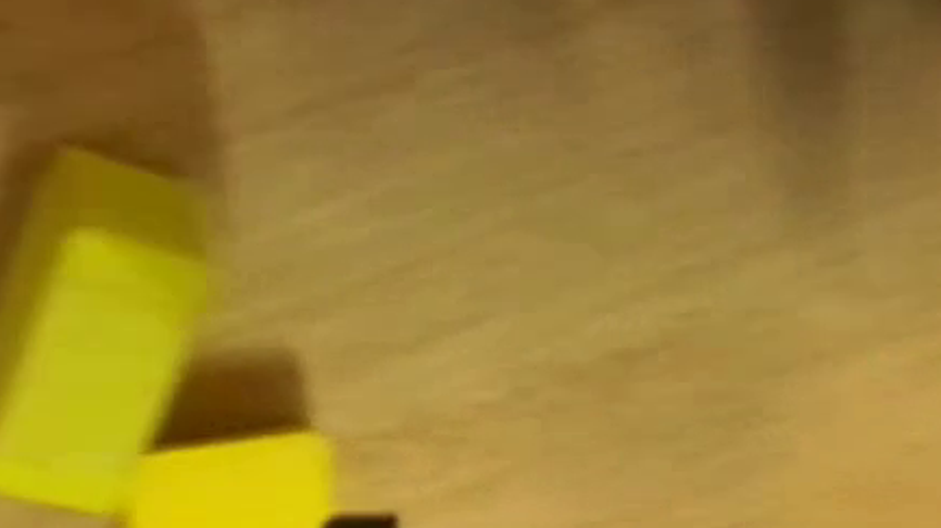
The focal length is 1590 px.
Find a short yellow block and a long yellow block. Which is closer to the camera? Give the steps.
Short yellow block: at (231, 505), depth ~ 22.3 cm
Long yellow block: at (85, 337), depth ~ 19.8 cm
Compare the depths: 19.8 < 22.3
Closer: long yellow block
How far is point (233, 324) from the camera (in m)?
0.227
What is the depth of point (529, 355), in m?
0.245
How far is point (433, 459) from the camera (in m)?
0.249
